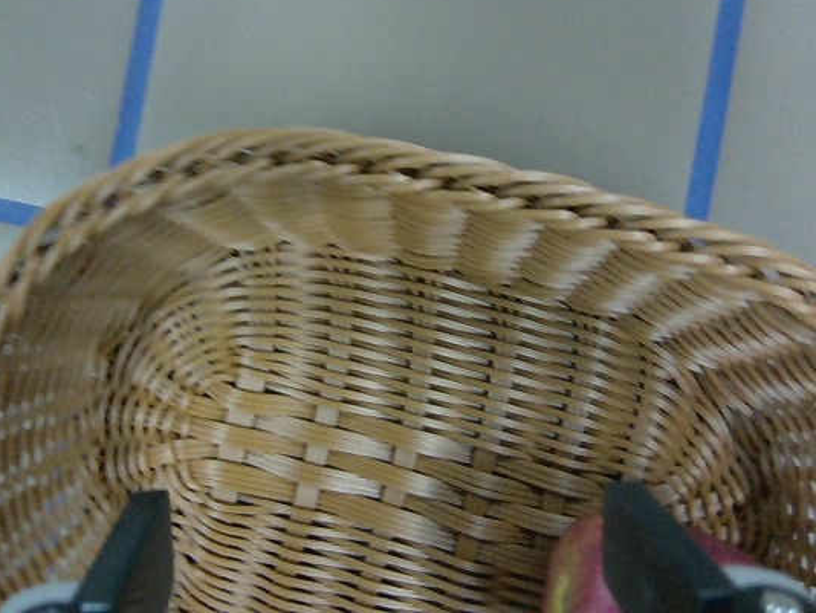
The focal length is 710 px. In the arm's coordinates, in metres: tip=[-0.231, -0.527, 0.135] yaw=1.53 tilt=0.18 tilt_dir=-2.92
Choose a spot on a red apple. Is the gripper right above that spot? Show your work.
Red apple: at (576, 589)
Spot straight below the gripper: (376, 412)
Error right in the image ≈ 0.063 m
Error up in the image ≈ -0.050 m
Image right, in the arm's axes = (cos(yaw), sin(yaw)) = (cos(1.53), sin(1.53)) = (0.041, 0.999)
Image up, in the arm's axes = (-sin(yaw), cos(yaw)) = (-0.999, 0.041)
Move = error right × image right + error up × image up = 0.063 × (0.041, 0.999) + (-0.050) × (-0.999, 0.041) = (0.053, 0.061) m
Goal = tip + move = (-0.231, -0.527) + (0.053, 0.061) = (-0.178, -0.466) m
Distance to move = √(0.053² + 0.061²) = 0.081 m
Lined up (within 0.02 m)? 0.081 ≥ 0.02, so no
